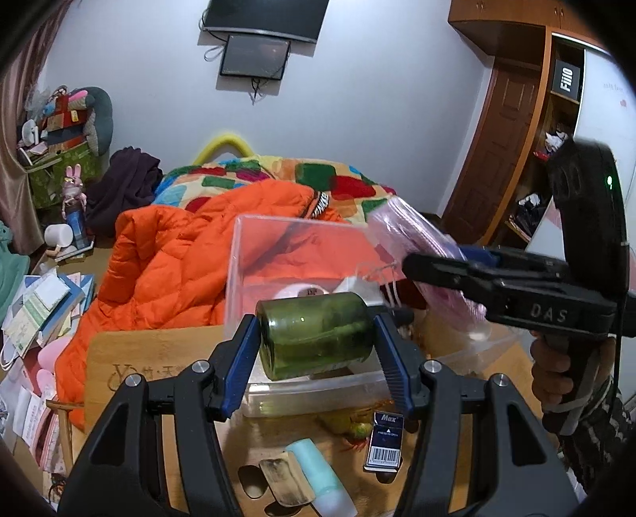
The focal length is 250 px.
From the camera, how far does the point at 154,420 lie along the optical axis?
55mm

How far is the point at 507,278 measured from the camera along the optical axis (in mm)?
97

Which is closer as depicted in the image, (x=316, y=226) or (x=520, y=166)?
(x=316, y=226)

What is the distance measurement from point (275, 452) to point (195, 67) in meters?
1.758

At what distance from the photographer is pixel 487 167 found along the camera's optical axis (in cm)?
174.7

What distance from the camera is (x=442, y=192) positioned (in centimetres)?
232.7

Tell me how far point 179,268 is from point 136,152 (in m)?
0.829

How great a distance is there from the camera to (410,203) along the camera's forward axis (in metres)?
2.306

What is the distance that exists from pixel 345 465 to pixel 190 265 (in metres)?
0.245

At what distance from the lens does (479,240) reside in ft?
6.077

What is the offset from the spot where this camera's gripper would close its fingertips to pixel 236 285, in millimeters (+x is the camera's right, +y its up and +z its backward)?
(-52, 16, -19)

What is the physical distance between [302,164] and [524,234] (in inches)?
54.79

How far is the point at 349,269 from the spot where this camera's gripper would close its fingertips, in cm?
15.7

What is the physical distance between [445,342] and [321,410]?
4.47 inches

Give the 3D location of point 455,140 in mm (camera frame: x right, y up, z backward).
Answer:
(1354, 1142, -1938)

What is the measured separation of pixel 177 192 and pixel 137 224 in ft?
1.403

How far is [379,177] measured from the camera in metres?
1.997

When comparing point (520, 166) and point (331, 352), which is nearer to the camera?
point (331, 352)

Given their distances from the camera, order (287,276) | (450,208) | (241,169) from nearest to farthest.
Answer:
(287,276) → (241,169) → (450,208)

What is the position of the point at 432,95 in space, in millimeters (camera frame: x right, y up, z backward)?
(976, 1377, -1587)

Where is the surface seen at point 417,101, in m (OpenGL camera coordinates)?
(0.816, 1.282, -1.603)

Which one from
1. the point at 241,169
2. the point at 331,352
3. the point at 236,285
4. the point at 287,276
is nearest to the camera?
the point at 331,352

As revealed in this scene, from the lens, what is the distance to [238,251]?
174mm

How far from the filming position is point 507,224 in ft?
4.006

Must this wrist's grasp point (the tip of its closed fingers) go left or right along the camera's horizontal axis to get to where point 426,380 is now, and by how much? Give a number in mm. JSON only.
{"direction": "right", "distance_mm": 36}

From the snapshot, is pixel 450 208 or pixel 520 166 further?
pixel 450 208

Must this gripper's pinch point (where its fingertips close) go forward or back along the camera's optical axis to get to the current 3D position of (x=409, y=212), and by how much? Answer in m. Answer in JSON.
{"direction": "forward", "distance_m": 0.023}
